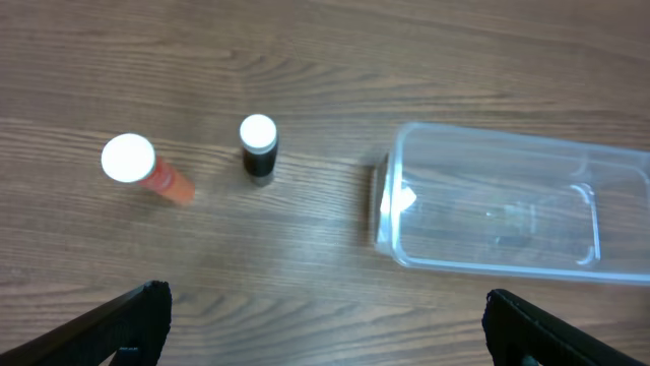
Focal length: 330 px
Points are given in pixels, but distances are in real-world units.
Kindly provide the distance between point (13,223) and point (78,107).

About 133 mm apart.

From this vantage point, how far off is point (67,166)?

Estimated at 344 mm.

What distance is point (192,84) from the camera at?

Close to 380 mm.

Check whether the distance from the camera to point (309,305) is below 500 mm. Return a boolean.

true

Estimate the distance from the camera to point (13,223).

About 326 mm.

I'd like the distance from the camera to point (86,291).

That's 324 mm.

